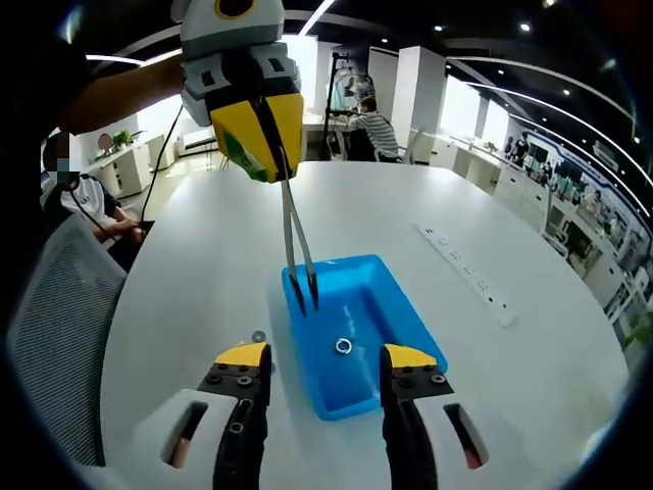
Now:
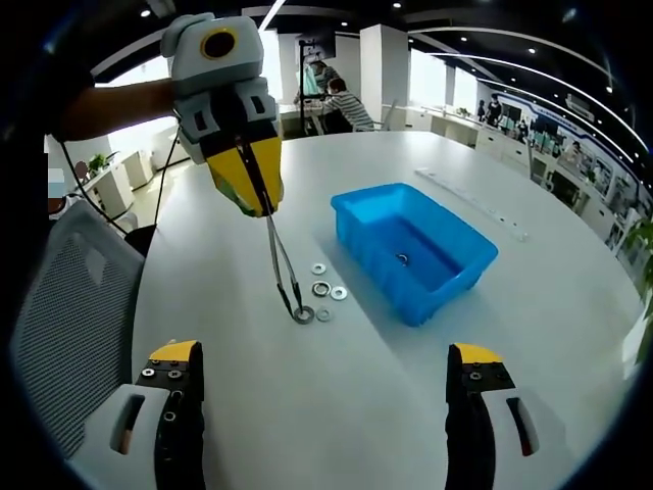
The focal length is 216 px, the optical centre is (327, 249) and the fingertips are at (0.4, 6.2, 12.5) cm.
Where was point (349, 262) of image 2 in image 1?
[288, 333]
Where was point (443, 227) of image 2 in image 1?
[400, 319]
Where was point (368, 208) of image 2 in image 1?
[331, 279]
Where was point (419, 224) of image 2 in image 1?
[382, 303]
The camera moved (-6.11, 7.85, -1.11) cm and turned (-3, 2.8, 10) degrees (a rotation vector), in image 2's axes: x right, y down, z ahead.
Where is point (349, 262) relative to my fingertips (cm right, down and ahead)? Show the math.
Match in image 1: (288, 333)
Lens distortion: too large to triangulate
Estimated depth ≈ 24.1 cm
Right of the camera = (x - centre x) · depth / focal length = (349 - 327) · 24.1 / 216 = 2.5 cm
Down from the camera = (y - centre y) · depth / focal length = (262 - 249) · 24.1 / 216 = 1.5 cm
From the fingertips = (right, down, depth) - fingertips = (2.5, 1.5, 24.1) - (0.4, 6.2, 12.5) = (2.1, -4.7, 11.6) cm
Between the fingers? no
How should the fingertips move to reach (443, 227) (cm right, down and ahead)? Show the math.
Match in image 1: (400, 319)
Lens distortion: too large to triangulate
Estimated depth ≈ 23.8 cm
Right of the camera ≈ 14.2 cm
Down from the camera ≈ -2.8 cm
From the fingertips = (right, down, depth) - fingertips = (14.2, -2.8, 23.8) - (0.4, 6.2, 12.5) = (13.8, -9.0, 11.3) cm
Between the fingers? no
